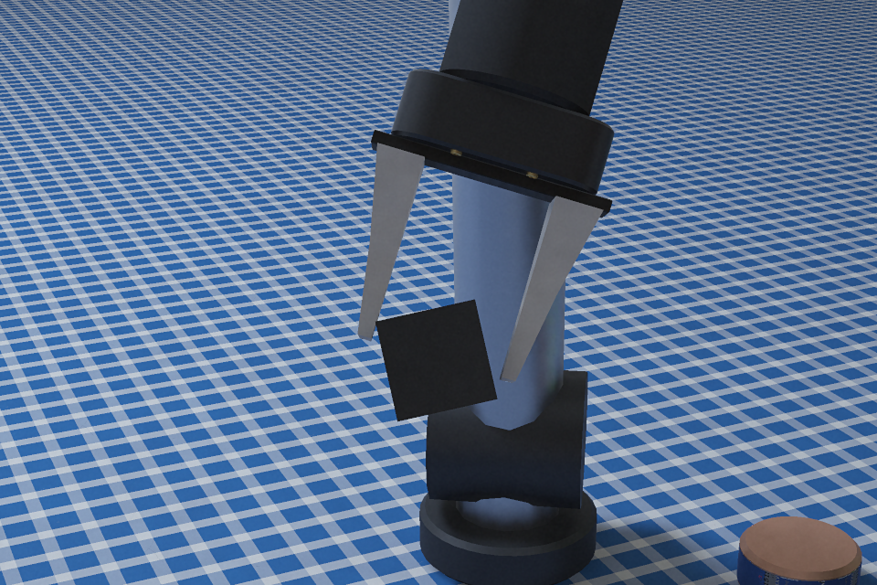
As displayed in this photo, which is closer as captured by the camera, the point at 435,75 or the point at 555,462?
the point at 435,75

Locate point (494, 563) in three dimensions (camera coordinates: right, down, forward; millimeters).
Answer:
(40, 191, 1035)

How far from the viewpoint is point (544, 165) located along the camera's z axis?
0.62 m

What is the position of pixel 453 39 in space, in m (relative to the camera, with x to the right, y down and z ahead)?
(0.007, -0.109, 0.635)

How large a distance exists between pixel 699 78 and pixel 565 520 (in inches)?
66.93

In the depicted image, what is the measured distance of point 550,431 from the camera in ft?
3.34

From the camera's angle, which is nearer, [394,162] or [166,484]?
[394,162]

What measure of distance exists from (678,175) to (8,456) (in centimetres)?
110.7

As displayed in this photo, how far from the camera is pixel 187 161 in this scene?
2117 millimetres

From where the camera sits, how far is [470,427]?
1026mm

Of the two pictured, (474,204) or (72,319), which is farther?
(72,319)

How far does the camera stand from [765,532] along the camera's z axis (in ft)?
3.46

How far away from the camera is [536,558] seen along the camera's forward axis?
1.03m

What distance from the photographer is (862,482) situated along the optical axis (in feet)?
3.93

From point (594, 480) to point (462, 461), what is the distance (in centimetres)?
21.0

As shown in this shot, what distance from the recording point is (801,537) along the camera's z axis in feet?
3.43

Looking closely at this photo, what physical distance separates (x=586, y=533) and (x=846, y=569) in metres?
0.18
